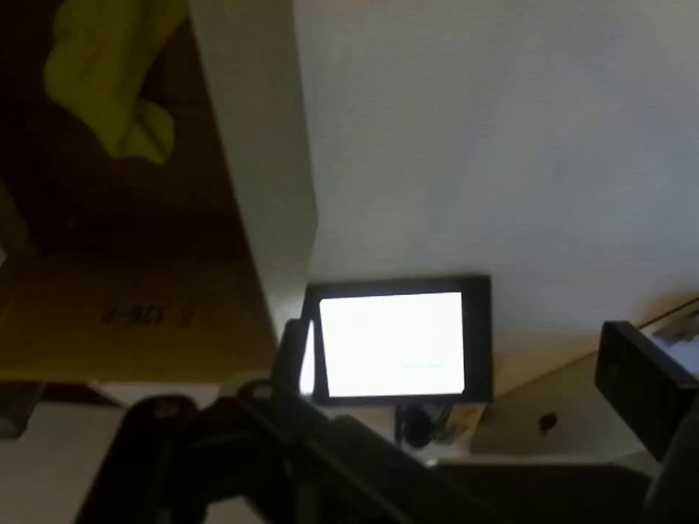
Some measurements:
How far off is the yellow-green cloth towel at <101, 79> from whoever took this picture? 54.9cm
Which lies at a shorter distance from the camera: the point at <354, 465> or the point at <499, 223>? the point at <354, 465>
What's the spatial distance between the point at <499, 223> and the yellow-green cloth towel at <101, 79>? 50.7cm
